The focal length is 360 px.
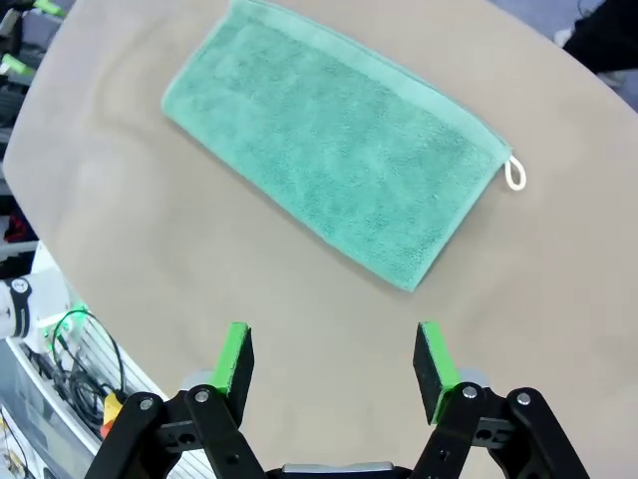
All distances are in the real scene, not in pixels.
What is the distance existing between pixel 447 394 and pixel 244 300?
0.975 feet

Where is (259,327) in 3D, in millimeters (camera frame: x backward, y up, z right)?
(-373, -85, -64)

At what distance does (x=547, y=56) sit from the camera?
0.898ft

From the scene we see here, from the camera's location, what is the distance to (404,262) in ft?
1.068

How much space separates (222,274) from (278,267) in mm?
66

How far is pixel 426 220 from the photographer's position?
1.042ft

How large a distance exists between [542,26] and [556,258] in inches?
49.22

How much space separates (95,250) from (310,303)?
32.0cm

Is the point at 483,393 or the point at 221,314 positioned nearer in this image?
the point at 483,393

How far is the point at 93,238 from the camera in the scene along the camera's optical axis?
0.439 meters

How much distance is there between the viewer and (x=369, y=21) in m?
0.321

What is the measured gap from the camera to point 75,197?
1.469ft

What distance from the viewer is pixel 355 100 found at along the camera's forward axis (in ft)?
1.080

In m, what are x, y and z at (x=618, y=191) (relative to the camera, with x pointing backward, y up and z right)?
(-0.263, 0.055, 0.291)

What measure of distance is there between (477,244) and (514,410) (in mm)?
242

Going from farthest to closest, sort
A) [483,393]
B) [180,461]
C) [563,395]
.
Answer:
[180,461], [563,395], [483,393]

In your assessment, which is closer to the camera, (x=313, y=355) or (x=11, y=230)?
(x=313, y=355)

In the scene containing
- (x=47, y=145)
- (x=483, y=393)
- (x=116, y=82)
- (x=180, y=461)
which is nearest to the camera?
(x=483, y=393)

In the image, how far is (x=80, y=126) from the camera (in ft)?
1.449

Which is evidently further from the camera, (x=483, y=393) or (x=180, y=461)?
(x=180, y=461)

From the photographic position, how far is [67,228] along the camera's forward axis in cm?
45.7

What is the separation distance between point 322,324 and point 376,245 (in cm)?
9.5

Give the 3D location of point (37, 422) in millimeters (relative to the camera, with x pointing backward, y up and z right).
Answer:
(-683, -481, -776)
